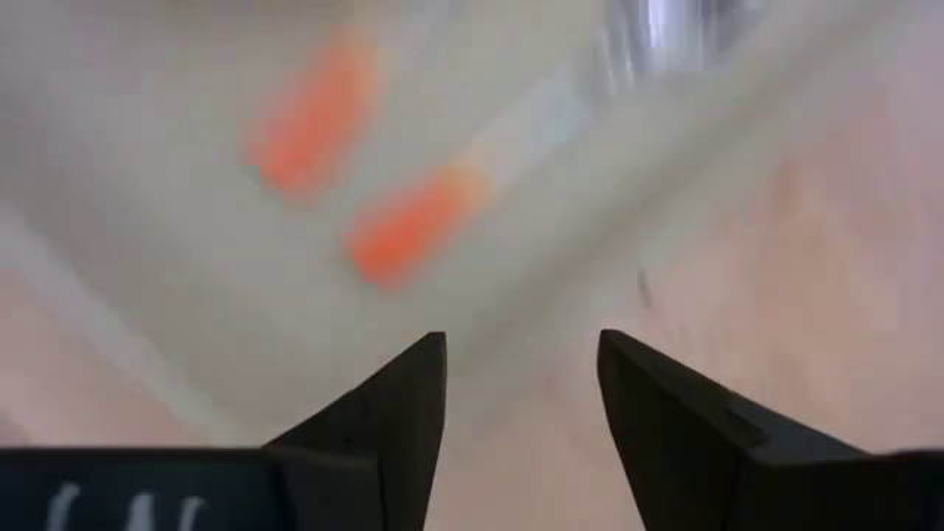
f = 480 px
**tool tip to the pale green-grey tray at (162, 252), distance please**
About 11.6 cm

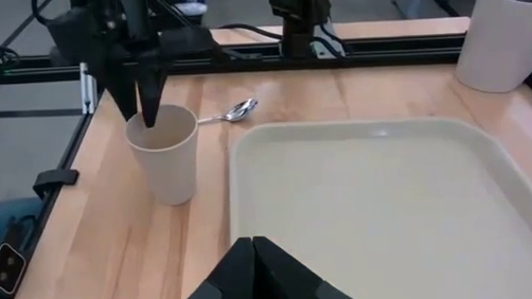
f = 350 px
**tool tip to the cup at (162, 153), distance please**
About 25.6 cm

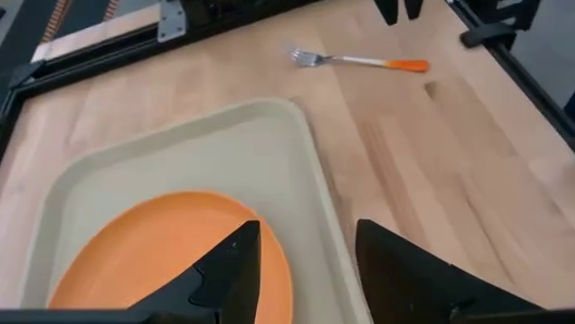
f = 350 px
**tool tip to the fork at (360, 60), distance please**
About 43.6 cm

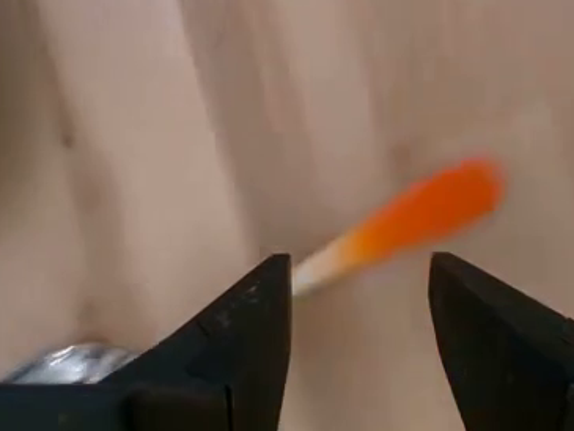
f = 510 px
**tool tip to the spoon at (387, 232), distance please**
About 4.7 cm

